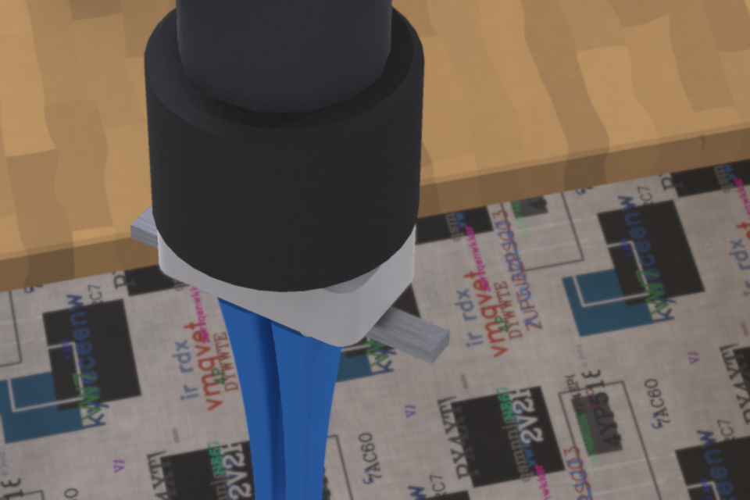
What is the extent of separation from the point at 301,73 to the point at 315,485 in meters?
0.18

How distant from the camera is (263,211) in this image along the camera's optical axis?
64.8 centimetres

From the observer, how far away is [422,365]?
218.6 cm

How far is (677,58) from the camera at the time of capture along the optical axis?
1216 mm

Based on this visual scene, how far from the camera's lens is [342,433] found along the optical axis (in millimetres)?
2146

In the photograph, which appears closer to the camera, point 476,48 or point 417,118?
point 417,118

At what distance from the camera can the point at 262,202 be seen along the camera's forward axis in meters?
0.65

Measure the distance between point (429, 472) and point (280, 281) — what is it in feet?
4.84

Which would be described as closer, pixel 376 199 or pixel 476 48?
pixel 376 199

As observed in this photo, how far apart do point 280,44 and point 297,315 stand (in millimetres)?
95

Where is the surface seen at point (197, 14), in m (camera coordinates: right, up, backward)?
(-0.045, 0.060, -0.630)

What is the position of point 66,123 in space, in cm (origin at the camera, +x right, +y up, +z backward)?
(-14.9, 6.1, -119.4)

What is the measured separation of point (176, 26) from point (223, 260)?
0.06 m

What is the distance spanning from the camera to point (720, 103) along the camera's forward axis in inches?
47.26

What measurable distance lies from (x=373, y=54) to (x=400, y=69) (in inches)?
0.52

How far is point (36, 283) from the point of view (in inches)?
46.17

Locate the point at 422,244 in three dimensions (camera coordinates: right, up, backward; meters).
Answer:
(0.043, 0.005, -2.260)

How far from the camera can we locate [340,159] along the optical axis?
0.64 meters

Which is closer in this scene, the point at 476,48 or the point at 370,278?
the point at 370,278

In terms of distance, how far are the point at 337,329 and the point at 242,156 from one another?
0.07m

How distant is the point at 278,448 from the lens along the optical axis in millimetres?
759
